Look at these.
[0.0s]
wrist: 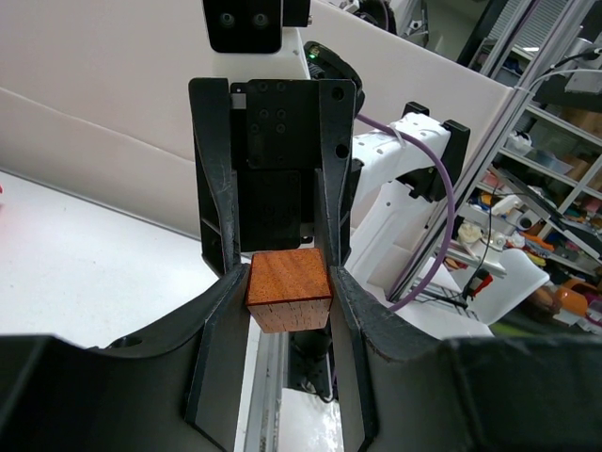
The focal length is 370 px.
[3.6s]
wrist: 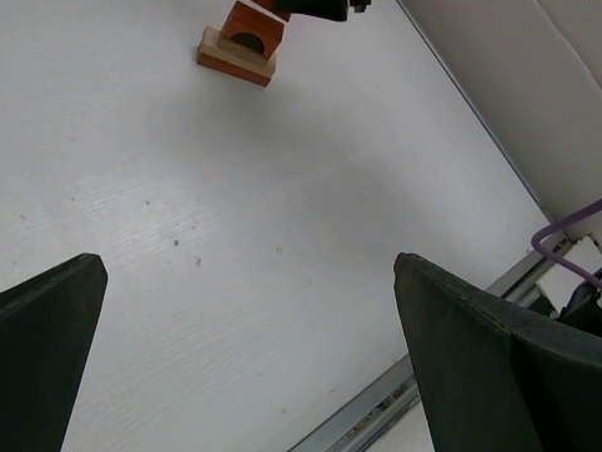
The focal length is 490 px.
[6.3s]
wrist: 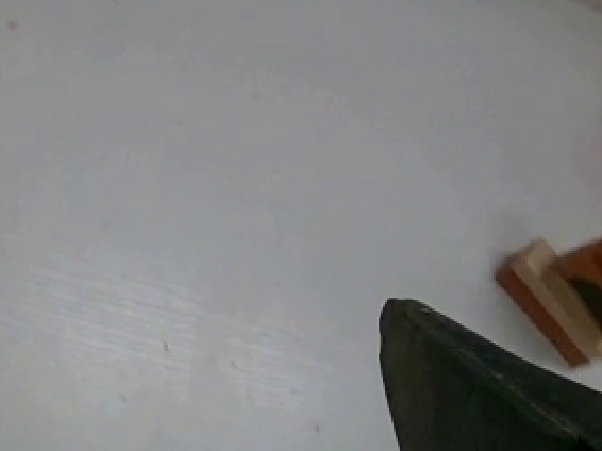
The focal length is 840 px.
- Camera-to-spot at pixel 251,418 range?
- approximately 48.8 cm
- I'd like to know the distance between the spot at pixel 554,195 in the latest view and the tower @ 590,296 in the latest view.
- approximately 11.7 cm
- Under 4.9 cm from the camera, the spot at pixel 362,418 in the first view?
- no
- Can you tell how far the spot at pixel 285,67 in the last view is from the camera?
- approximately 59.3 cm
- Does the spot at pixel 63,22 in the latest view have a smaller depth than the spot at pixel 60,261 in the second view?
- no
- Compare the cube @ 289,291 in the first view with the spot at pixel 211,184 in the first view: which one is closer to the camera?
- the cube @ 289,291 in the first view
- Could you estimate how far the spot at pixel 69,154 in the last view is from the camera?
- approximately 48.2 cm
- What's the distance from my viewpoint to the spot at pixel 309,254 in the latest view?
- approximately 54.9 cm
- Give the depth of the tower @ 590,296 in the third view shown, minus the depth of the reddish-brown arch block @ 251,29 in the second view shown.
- 8.7 cm
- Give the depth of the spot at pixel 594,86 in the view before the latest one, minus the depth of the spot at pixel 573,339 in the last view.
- 11.7 cm
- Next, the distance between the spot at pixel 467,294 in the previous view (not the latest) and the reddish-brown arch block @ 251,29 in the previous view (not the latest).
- approximately 47.1 cm
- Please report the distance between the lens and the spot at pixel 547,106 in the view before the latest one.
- approximately 78.7 cm
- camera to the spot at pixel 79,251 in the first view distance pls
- approximately 63.7 cm
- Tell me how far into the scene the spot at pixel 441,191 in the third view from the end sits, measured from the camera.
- approximately 52.5 cm
